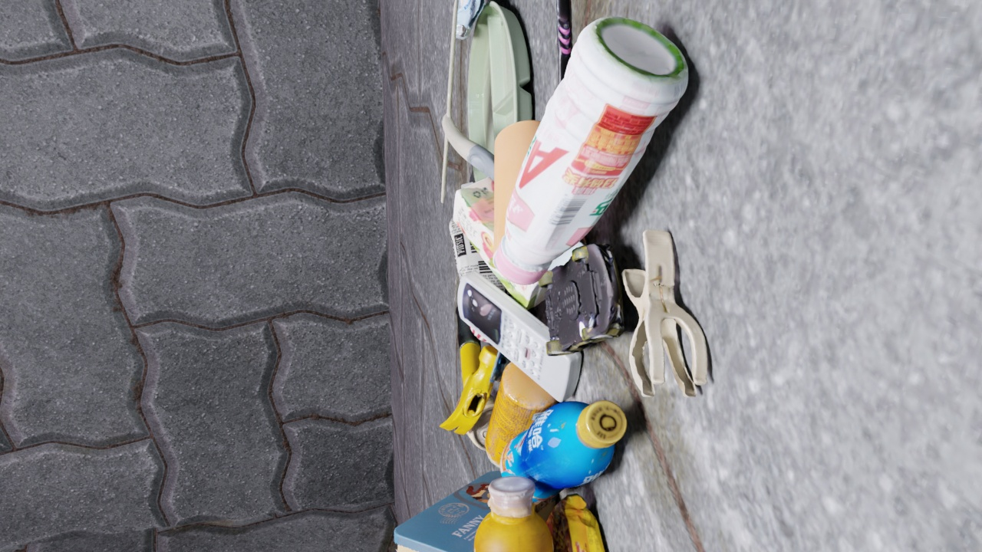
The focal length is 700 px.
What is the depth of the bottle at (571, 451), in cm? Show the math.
Opposite edges: (503, 452), (614, 452)
Real span across the view ≈ 9.1 cm
Apparent span = 614 − 503 = 111 px
Distance from the camera = focal length × real span ÷ apparent span = 700 × 9.1 ÷ 111 = 57.4 cm
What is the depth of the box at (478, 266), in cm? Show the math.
Opposite edges: (458, 227), (458, 342)
Real span across the view ≈ 12.6 cm
Apparent span = 342 − 227 = 115 px
Distance from the camera = focal length × real span ÷ apparent span = 700 × 12.6 ÷ 115 = 76.7 cm
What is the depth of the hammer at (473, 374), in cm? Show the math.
Opposite edges: (458, 313), (439, 426)
Real span across the view ≈ 14.8 cm
Apparent span = √((458 − 439)² + (426 − 313)²) = 115 px
Distance from the camera = focal length × real span ÷ apparent span = 700 × 14.8 ÷ 115 = 90.1 cm
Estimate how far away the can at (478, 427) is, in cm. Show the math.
Opposite edges: (489, 398), (479, 449)
Real span across the view ≈ 6.6 cm
Apparent span = √((489 − 479)² + (449 − 398)²) = 52 px
Distance from the camera = focal length × real span ÷ apparent span = 700 × 6.6 ÷ 52 = 88.8 cm
